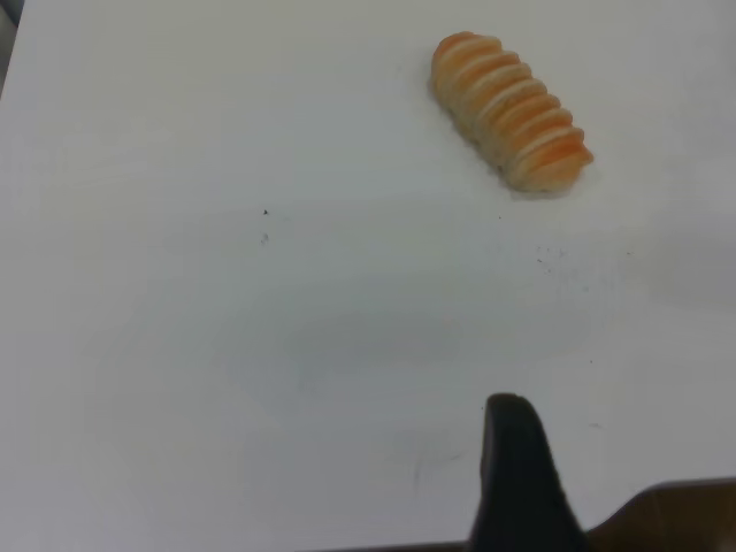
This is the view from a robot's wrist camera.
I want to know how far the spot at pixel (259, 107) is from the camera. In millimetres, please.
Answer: 506
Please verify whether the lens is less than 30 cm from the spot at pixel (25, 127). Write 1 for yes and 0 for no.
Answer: 0
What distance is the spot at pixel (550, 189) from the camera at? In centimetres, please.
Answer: 44.8
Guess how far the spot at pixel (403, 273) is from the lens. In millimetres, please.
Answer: 436
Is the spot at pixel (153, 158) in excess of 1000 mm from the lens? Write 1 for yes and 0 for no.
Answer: 0
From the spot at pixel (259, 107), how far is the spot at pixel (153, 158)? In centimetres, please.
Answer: 8.2
